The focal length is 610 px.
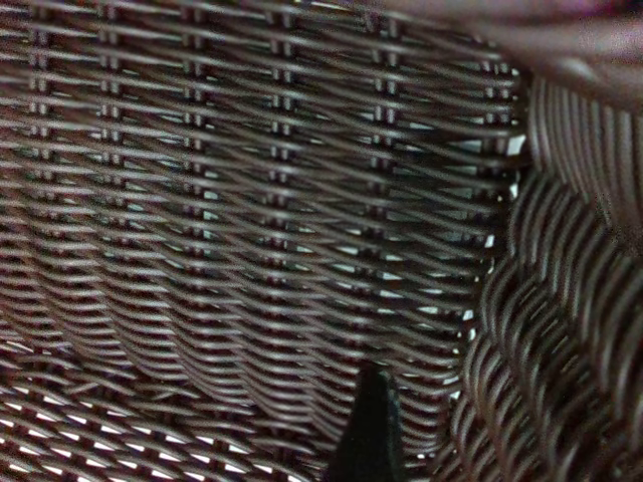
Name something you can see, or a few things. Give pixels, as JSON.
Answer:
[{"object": "dark weave", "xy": [251, 201]}, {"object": "rim braid", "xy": [543, 331]}]

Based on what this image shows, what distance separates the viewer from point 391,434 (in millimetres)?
98

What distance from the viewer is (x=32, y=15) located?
17.5cm

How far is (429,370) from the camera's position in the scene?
0.192m
